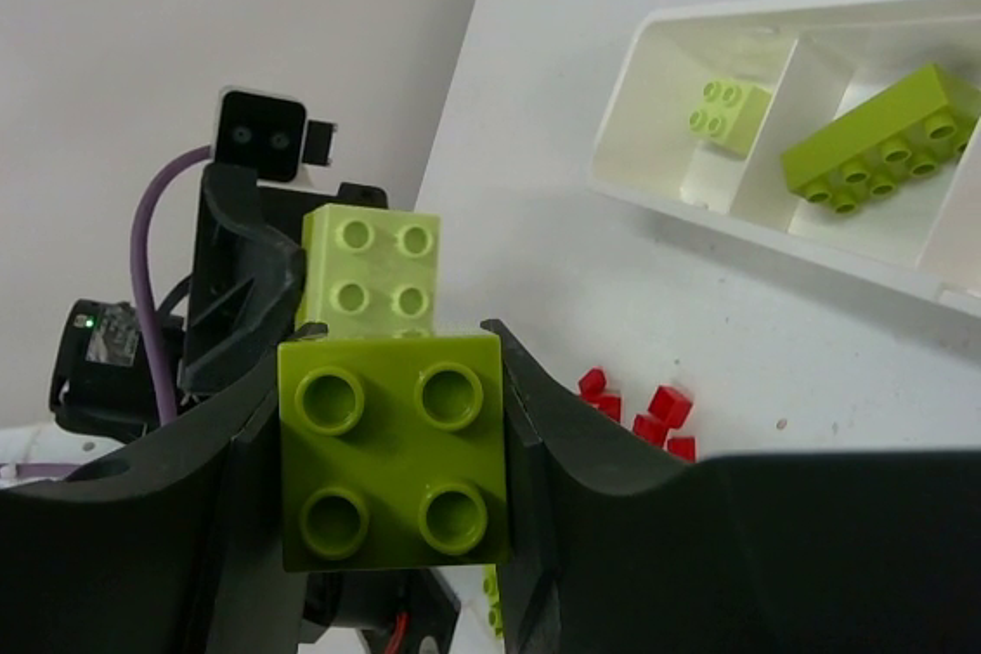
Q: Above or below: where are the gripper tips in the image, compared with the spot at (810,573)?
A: above
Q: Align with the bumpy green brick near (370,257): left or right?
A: left
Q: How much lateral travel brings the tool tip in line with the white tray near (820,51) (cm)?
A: right 17.3 centimetres
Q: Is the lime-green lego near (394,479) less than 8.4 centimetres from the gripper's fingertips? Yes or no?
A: yes
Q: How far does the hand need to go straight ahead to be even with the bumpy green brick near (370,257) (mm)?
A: ~32 millimetres
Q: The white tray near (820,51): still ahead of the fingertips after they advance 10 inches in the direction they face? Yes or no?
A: no
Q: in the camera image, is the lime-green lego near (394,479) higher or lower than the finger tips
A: lower
